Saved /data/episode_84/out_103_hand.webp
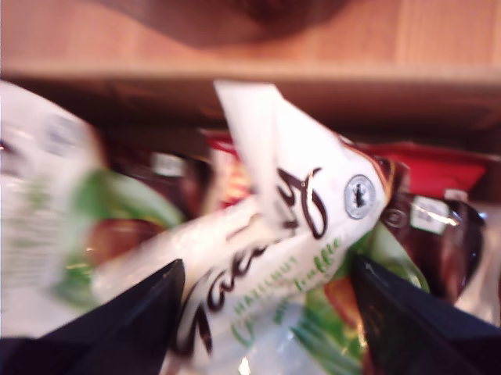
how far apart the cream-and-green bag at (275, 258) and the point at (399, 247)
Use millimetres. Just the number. 42
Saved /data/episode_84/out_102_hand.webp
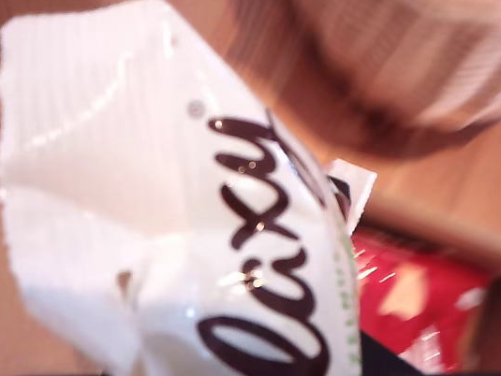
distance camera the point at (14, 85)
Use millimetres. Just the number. 65
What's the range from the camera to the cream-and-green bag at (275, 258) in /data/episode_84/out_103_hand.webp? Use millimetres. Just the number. 112
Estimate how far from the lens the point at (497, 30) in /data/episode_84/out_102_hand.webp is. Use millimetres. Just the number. 204
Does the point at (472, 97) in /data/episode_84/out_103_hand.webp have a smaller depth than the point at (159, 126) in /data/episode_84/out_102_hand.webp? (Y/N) N
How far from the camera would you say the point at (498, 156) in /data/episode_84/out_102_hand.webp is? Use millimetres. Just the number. 329
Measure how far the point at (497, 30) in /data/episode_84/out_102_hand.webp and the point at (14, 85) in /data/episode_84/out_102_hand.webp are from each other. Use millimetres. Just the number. 216
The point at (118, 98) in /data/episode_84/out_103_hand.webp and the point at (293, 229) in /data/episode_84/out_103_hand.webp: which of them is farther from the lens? point at (118, 98) in /data/episode_84/out_103_hand.webp
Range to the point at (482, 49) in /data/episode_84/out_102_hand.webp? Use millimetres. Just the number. 206
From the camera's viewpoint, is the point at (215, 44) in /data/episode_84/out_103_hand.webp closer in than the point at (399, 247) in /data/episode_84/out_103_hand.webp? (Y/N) N
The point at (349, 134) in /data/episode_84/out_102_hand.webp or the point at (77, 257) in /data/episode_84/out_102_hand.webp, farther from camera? point at (349, 134) in /data/episode_84/out_102_hand.webp
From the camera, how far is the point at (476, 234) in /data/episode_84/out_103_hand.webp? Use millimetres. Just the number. 123
